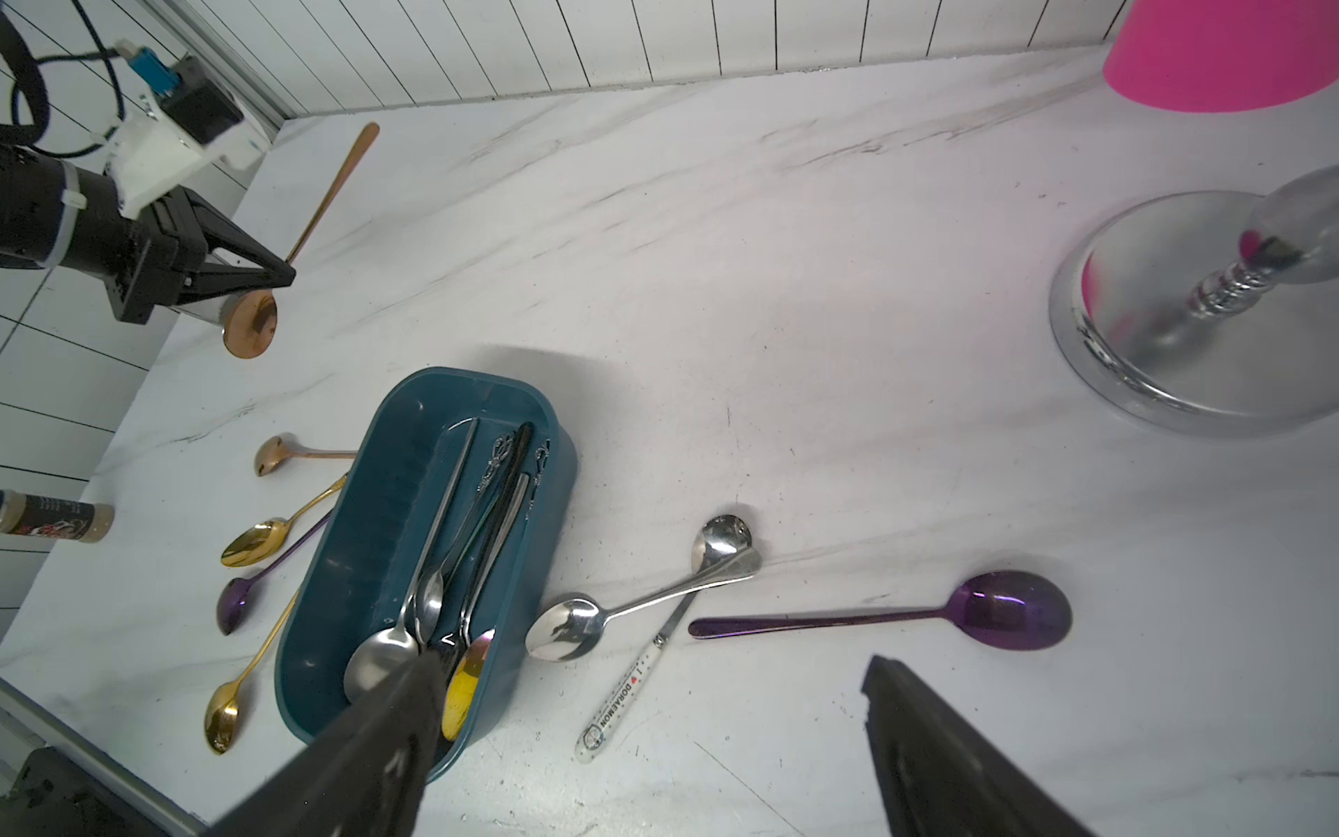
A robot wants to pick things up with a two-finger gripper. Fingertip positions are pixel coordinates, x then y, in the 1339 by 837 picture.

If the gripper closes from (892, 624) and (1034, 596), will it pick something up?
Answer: No

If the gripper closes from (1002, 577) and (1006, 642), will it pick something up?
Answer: No

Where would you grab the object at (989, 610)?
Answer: [[986, 552], [1015, 672]]

